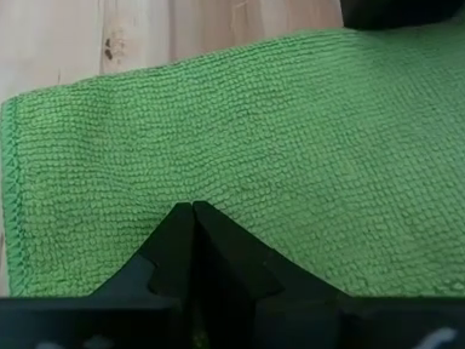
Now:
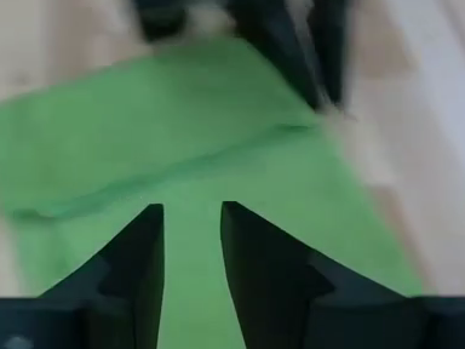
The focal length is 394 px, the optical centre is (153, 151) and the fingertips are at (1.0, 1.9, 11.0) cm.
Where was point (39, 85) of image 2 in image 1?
[140, 62]
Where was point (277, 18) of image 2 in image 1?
out of view
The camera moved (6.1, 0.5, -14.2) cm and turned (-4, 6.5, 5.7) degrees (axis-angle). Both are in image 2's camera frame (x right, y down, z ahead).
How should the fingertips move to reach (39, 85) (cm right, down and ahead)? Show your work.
Same point in image 1: (140, 62)
Lens distortion: small
Corrected for the turn = (140, 62) rotated by (4, -6.5, -5.7) degrees = (84, 35)
Parallax in y = 35 - 85 = -50 px
Pixels from centre = 35 - 151 = -116 px
Depth = (focal length * move down - pixels from centre * move ahead) / parallax = (394 * 0.5 - (-116) * (-14.2)) / (-50) = (197 - 1647.2) / (-50) = -1450.2 / (-50) = 29.0 cm
Right of the camera = (x - centre x) * depth / focal length = (39 - 153) * 29.0 / 394 = -8.4 cm
Down from the camera = (y - centre y) * depth / focal length = (85 - 151) * 29.0 / 394 = -4.9 cm
Offset = (right, down, depth) - fingertips = (-8.4, -4.9, 29.0) - (1.0, 1.9, 11.0) = (-9.4, -6.8, 18.0) cm
Between the fingers? no
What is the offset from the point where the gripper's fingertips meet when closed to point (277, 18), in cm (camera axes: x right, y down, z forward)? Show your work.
Same point in image 1: out of view, so can't triangulate
Estimated depth: about 21.4 cm
Right of the camera = (x - centre x) * depth / focal length = (277 - 153) * 21.4 / 394 = 6.7 cm
Down from the camera = (y - centre y) * depth / focal length = (18 - 151) * 21.4 / 394 = -7.2 cm
Offset = (right, down, depth) - fingertips = (6.7, -7.2, 21.4) - (1.0, 1.9, 11.0) = (5.7, -9.1, 10.4) cm
Between the fingers? no
